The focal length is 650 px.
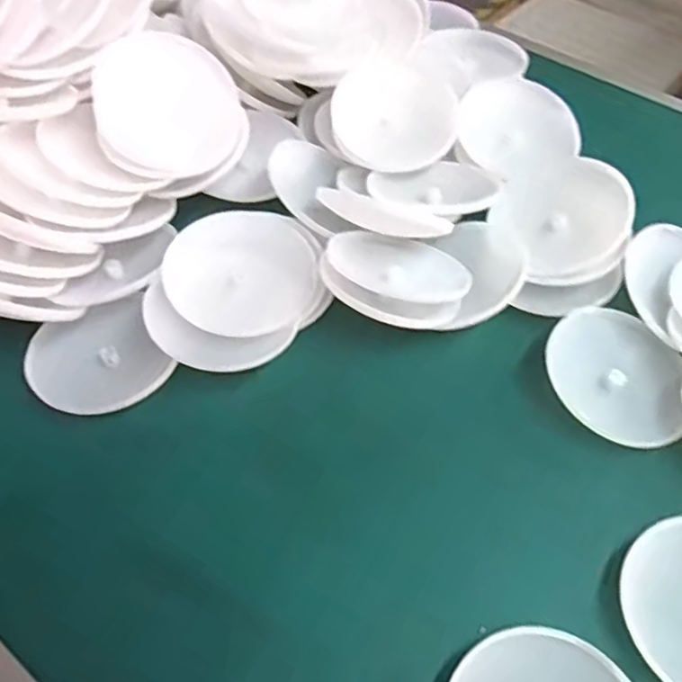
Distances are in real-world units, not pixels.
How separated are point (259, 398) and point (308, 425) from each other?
0.047m

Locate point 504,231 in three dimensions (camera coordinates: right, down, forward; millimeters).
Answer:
(139, -93, 549)

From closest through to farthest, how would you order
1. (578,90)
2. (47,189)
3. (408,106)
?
(47,189)
(408,106)
(578,90)

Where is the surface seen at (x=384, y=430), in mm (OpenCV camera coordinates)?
(36, 75, 537)

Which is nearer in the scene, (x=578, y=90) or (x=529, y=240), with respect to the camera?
(x=529, y=240)

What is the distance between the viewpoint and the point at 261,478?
51.8 centimetres

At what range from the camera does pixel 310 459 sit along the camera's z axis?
1.738ft

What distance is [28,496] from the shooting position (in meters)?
0.428

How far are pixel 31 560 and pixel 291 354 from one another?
0.759 feet

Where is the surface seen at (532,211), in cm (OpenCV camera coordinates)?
(16.4, -11.1, 55.3)

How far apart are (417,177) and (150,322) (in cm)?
26.4

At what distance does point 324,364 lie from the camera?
0.525 metres

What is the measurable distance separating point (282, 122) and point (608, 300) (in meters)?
0.348

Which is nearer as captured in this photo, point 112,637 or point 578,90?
point 112,637

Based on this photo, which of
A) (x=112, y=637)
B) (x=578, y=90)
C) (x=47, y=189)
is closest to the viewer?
(x=112, y=637)

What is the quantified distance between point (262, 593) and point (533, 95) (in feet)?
1.652

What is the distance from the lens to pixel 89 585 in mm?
452

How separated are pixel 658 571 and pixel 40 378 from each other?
1.458 feet

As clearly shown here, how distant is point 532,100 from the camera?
60.5 cm

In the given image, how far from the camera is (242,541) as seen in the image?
20.08 inches

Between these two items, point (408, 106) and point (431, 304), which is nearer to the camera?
point (431, 304)

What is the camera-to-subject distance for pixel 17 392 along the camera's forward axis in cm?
45.8

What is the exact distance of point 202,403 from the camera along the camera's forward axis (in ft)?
1.617
